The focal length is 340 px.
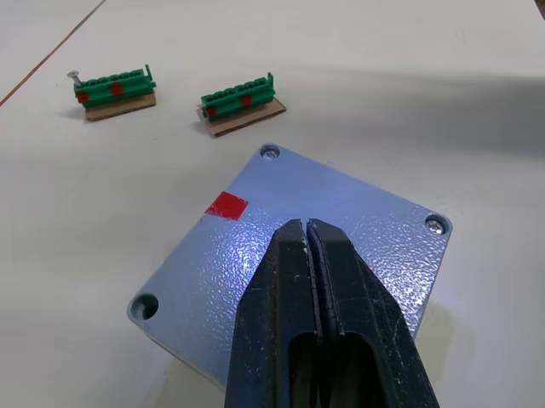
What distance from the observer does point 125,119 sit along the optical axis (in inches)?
7.33

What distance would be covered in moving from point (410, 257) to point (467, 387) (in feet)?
0.159

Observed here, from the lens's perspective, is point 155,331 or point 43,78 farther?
point 43,78

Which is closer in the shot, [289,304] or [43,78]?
[289,304]

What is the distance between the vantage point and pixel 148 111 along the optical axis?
19.0 centimetres

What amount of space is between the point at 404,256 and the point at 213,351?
0.061 meters

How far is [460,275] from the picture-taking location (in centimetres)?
12.5

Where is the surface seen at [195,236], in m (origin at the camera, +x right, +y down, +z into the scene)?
(-0.025, 0.011, 0.106)

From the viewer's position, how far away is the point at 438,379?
107 mm

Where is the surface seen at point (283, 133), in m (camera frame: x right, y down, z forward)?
(0.005, -0.037, 0.180)

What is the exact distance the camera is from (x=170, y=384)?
10.4 cm

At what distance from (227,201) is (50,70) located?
179 mm

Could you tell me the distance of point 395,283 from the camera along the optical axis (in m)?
0.094

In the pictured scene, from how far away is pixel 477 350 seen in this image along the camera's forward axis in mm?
111

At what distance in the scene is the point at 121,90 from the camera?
183 mm

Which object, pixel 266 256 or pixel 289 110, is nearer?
pixel 266 256

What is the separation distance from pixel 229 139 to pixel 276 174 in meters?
0.063
